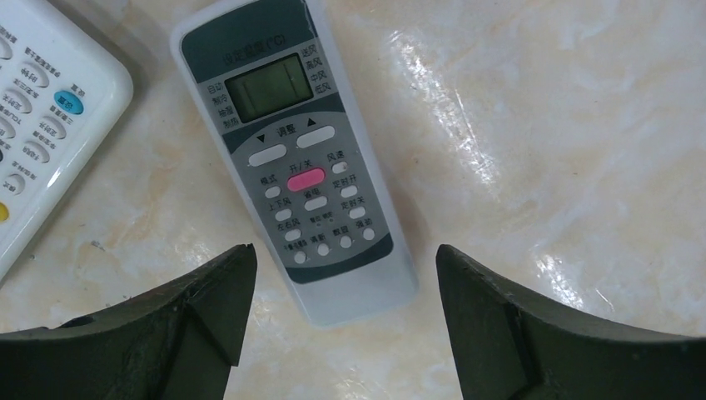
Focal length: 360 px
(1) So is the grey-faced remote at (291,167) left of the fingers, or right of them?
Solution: Easy: left.
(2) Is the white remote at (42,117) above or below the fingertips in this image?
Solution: In the image, the white remote at (42,117) is above the fingertips.
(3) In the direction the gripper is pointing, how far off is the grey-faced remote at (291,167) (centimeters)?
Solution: About 1.5 cm along the axis.
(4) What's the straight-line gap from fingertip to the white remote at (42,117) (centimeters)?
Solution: About 11.6 cm from the white remote at (42,117).
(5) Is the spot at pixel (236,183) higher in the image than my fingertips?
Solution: Yes.
